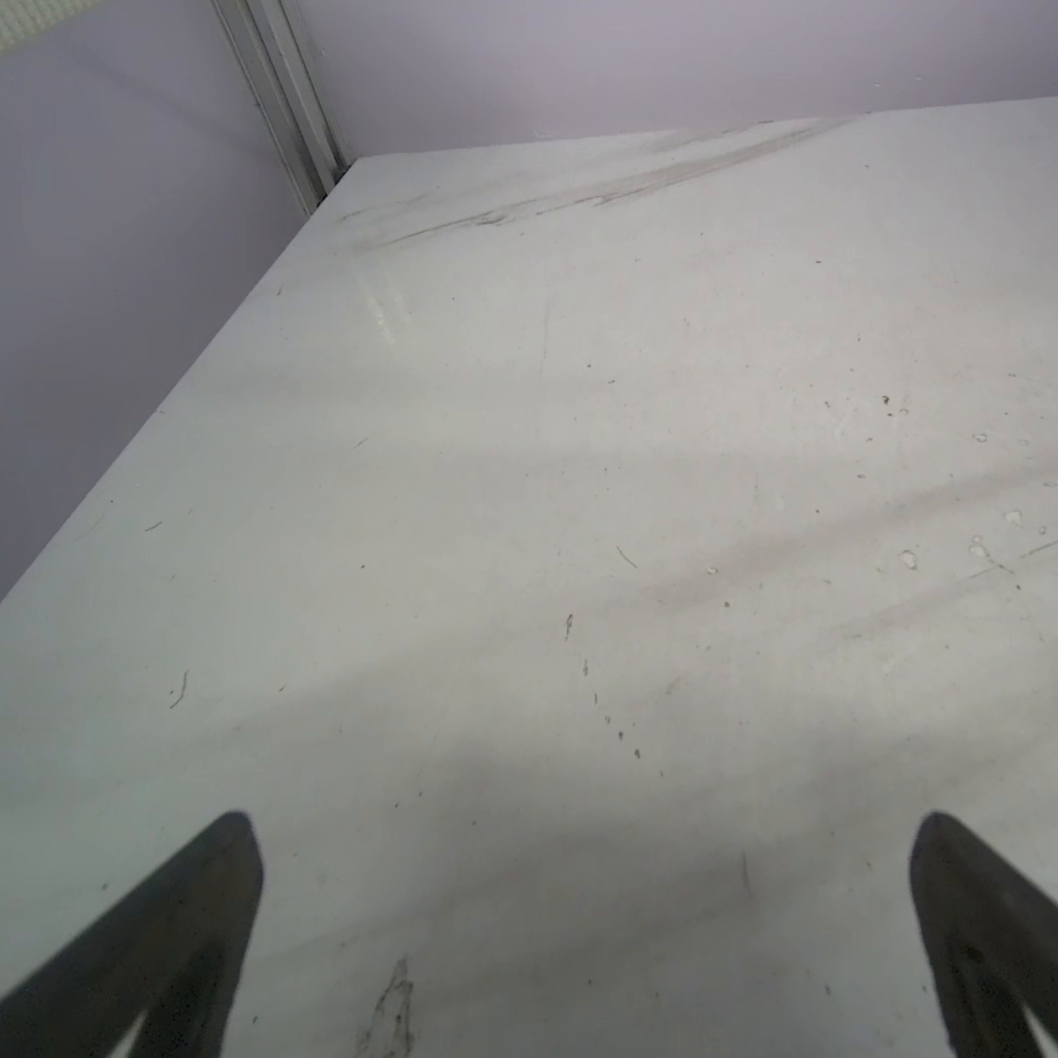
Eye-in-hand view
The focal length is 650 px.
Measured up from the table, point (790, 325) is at 0.0 centimetres.
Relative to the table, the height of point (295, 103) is 3.3 centimetres.
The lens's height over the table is 16.0 centimetres.
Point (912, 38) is 2.4 centimetres above the table.
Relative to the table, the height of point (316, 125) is 1.8 centimetres.
